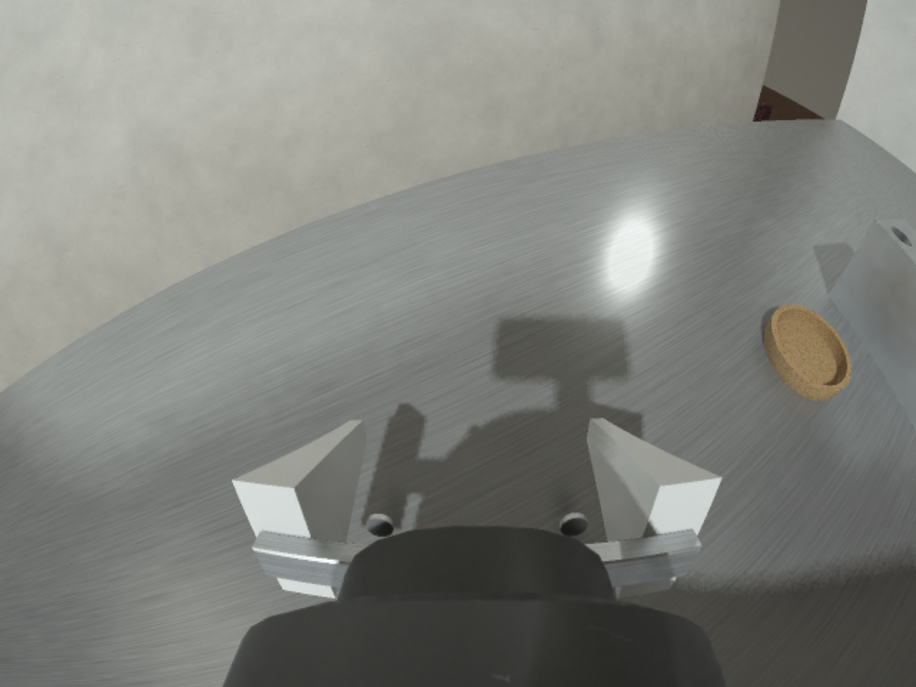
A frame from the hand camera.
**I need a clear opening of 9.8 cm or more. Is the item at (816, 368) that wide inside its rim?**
no

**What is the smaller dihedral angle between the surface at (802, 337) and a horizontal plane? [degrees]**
approximately 0°

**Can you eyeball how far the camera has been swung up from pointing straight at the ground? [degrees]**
approximately 38°

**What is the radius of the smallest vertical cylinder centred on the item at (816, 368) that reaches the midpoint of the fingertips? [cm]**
approximately 18.3 cm

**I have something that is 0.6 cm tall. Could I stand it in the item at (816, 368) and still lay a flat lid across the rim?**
yes

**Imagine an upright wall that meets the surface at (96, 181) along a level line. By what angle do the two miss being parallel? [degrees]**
approximately 0°

